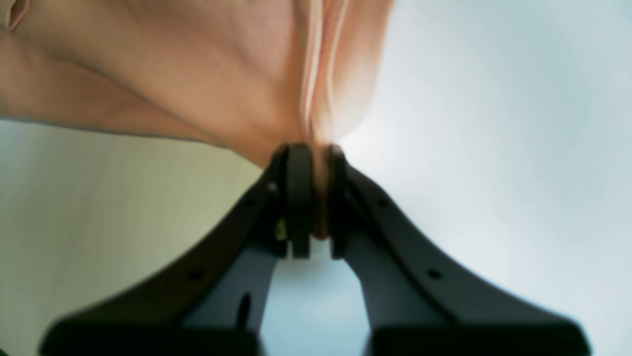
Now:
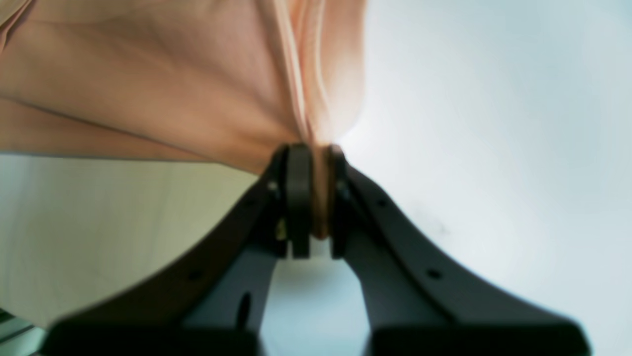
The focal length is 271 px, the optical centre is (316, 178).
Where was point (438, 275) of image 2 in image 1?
on the gripper
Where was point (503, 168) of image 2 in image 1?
[542, 293]
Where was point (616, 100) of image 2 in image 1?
out of view
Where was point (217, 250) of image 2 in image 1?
on the gripper
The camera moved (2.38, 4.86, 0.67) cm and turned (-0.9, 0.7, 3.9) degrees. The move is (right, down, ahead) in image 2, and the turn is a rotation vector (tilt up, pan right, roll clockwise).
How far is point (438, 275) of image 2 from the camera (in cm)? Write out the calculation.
Match in image 1: it moves with the camera, so can't triangulate
Depth by eye ~ 5.8 cm
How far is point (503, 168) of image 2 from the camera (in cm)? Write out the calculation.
Match in image 1: (542, 293)
Lens distortion: small
Without the rotation = (542, 293) rotated by (0.9, -0.7, -3.9) degrees = (542, 272)
Disparity in y = 272 - 168 = 104 px
Pixels from centre = 272 - 178 = 94 px
Depth = (focal length * move down - pixels from centre * move ahead) / disparity = (271 * 4.86 - 94 * 0.67) / 104 = (1317.06 - 62.98) / 104 = 1254.08 / 104 = 12.1 cm
